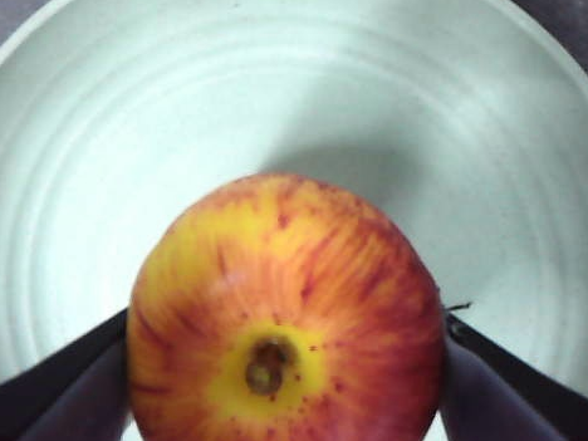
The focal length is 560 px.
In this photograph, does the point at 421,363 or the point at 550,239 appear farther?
the point at 550,239

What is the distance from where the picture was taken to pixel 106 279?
173mm

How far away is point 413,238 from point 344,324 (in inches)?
2.92

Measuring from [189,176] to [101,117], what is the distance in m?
0.03

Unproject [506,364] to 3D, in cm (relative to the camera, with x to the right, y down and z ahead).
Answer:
(3.9, 2.6, 10.4)

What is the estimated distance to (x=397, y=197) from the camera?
16.6 cm

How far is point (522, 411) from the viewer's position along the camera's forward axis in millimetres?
93

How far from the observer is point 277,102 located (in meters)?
0.17

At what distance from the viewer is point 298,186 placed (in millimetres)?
106

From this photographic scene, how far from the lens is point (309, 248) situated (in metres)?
0.10

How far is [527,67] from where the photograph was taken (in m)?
0.15

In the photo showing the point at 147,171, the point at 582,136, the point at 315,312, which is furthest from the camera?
the point at 147,171

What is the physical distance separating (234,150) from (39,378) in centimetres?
9.2

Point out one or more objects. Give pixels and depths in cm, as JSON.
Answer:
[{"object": "green plate", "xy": [64, 165], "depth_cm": 16.6}]

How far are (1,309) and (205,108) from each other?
0.09 metres

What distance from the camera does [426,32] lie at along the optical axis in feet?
0.50

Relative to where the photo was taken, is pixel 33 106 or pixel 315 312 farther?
pixel 33 106

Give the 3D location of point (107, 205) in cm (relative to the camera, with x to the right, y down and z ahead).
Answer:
(-5.7, -0.5, 17.1)
